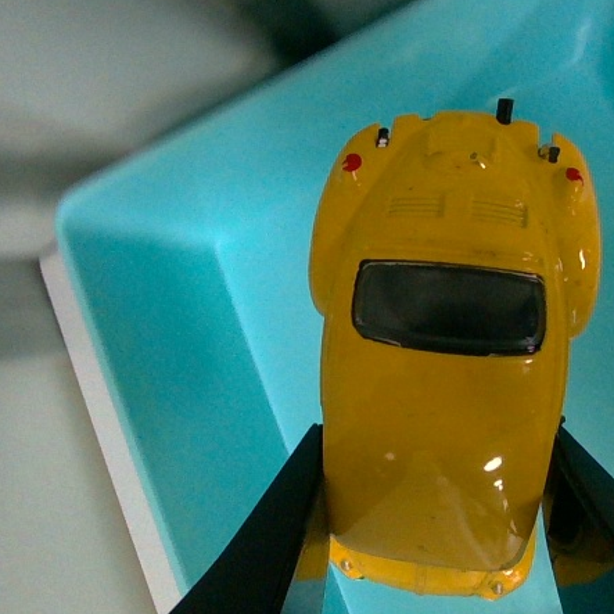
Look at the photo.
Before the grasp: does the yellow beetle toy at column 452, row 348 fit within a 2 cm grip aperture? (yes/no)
No
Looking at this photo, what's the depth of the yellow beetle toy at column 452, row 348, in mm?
74 mm
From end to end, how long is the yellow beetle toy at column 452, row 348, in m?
0.077 m
